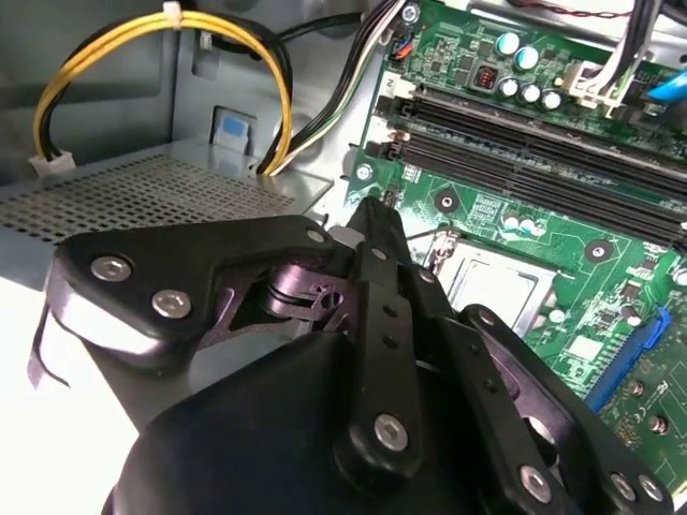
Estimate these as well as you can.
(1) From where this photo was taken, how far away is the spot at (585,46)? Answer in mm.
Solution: roughly 172 mm
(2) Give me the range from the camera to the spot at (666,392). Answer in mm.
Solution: roughly 180 mm
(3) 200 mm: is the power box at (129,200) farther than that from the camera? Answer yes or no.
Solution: no
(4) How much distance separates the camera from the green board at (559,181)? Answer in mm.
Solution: roughly 188 mm
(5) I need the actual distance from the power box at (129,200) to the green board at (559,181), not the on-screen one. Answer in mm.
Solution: roughly 178 mm
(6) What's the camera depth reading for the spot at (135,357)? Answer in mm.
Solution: roughly 67 mm
